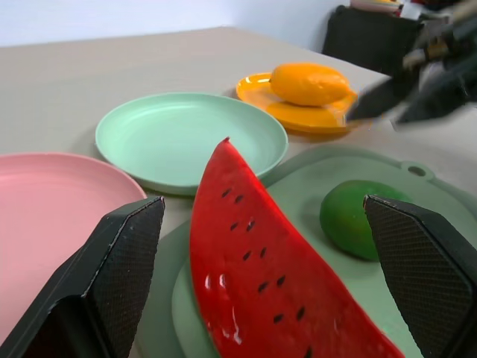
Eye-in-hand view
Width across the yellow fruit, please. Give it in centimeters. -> 6.0
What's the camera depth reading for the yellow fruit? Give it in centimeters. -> 40.5
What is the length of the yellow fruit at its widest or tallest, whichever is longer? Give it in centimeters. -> 11.1
